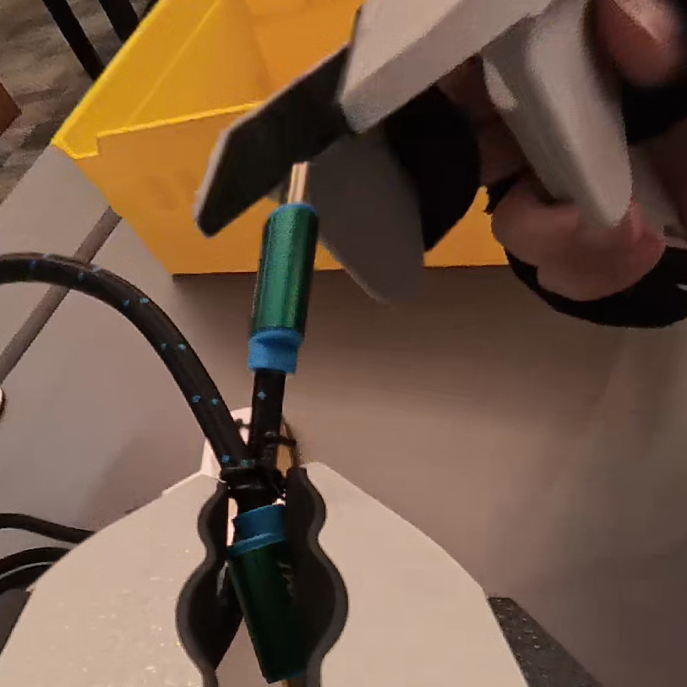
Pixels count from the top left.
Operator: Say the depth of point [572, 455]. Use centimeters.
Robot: 27.5cm
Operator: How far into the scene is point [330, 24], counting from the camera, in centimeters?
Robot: 52.5cm
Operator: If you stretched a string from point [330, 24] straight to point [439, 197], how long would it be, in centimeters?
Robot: 36.0cm
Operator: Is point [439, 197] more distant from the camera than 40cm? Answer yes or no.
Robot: no
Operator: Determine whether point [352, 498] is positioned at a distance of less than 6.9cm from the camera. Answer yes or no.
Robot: no
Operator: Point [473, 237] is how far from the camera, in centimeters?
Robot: 35.3cm
